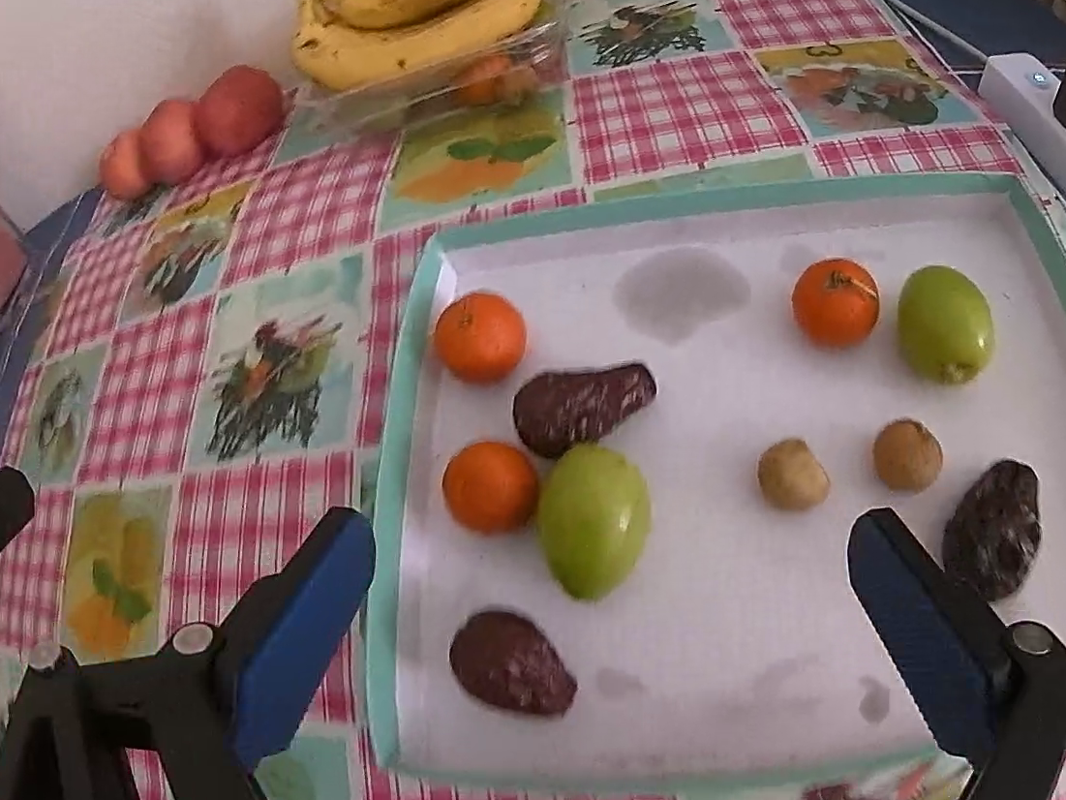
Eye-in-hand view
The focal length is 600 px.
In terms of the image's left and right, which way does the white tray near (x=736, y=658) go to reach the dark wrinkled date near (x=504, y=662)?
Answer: Left.
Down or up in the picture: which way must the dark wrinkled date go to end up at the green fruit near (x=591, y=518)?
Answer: Up.
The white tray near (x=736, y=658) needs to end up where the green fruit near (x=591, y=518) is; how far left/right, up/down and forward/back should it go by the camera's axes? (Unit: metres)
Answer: Left: 0.050 metres, up: 0.053 metres, forward: 0.003 metres.
